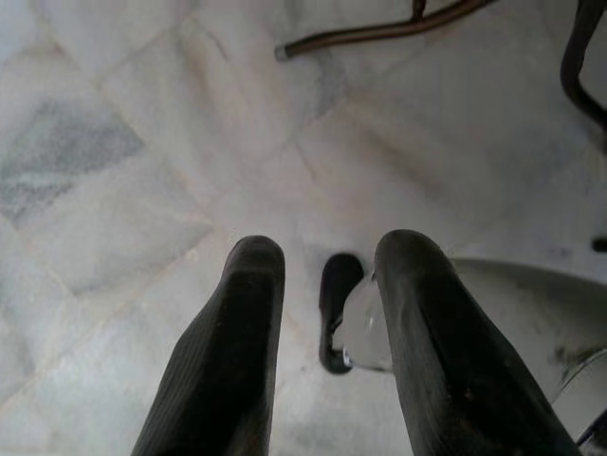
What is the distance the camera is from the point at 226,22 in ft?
2.116

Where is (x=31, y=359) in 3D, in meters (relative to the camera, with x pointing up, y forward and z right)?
(-0.210, 0.603, -0.434)

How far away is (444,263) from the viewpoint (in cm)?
8.3

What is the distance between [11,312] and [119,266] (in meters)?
0.182

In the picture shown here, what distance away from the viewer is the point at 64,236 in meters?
0.616

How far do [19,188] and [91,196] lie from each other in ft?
0.378

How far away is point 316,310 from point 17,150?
0.550 m

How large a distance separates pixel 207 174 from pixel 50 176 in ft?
0.830

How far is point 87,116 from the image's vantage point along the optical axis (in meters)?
0.626

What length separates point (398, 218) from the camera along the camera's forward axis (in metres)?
0.639

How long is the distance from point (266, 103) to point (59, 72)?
345mm

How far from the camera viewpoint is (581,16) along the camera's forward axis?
0.415 metres

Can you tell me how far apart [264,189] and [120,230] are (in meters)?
0.241

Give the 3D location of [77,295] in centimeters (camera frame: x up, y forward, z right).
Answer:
(-11.1, 61.2, -36.7)

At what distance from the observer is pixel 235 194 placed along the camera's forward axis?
62.9 centimetres

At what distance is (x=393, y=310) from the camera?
0.281 feet

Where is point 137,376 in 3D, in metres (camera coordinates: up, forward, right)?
(-0.239, 0.610, -0.270)

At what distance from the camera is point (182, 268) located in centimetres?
62.0
